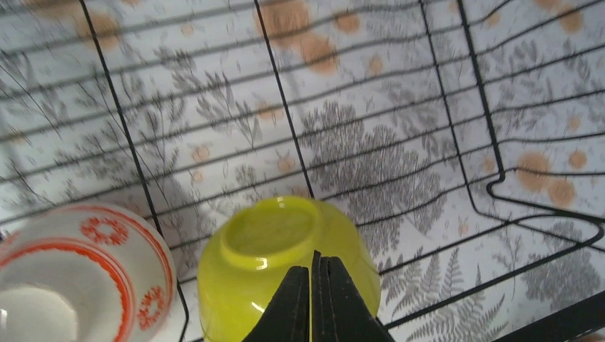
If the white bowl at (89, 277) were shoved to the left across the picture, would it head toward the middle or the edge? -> the edge
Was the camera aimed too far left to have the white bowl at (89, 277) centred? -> no
